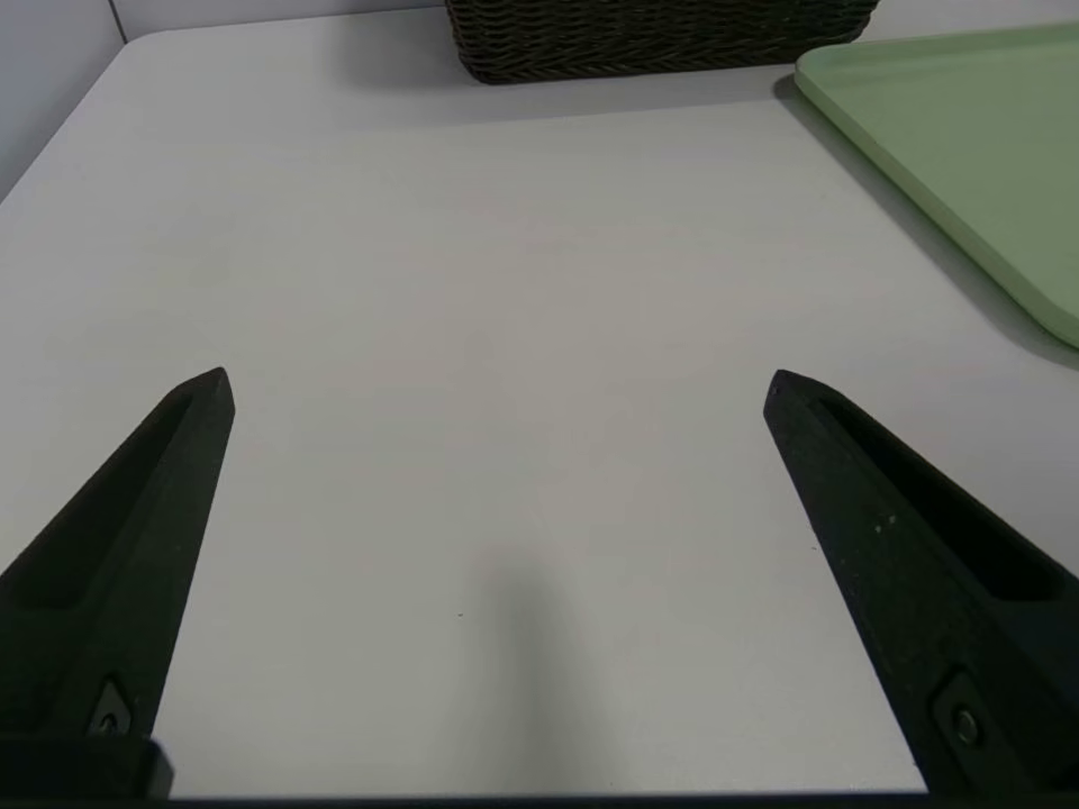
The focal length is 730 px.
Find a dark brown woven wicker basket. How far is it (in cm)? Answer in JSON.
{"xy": [527, 41], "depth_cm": 41.2}
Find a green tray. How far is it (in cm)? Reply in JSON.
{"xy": [1007, 119], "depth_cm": 35.6}
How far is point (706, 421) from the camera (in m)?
0.24
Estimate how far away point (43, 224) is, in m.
0.36
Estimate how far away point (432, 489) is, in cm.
22.6
